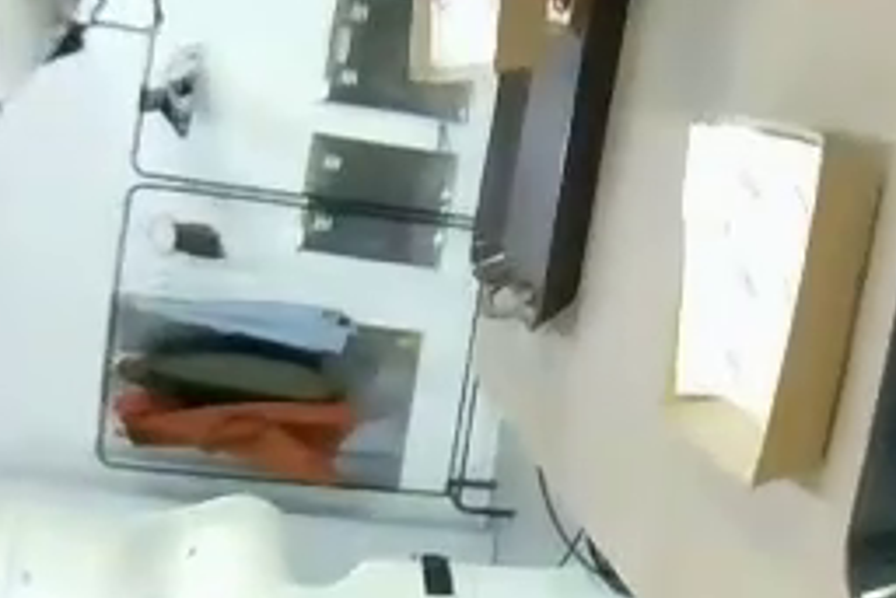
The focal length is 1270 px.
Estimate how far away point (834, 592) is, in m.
0.47
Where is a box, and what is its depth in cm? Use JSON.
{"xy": [771, 438], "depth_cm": 49.4}
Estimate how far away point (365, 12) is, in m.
4.23
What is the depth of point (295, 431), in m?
4.19
